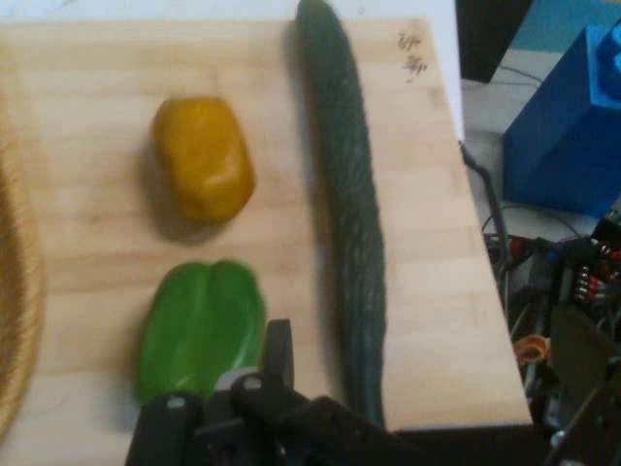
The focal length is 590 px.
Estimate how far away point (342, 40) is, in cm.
42.9
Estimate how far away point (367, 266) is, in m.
0.376
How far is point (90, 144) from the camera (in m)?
0.408
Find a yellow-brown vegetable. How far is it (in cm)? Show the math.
Position in the image: (204, 157)
Endpoints: (183, 98), (228, 220)
Apparent size = √((228 − 183)² + (220 − 98)²) = 130 px
Actual size ≈ 8.2 cm
Distance from the camera = focal length × actual size / apparent size = 590 × 8.2 / 130 = 37.2 cm
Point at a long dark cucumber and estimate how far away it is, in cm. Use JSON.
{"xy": [346, 213], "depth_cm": 38.5}
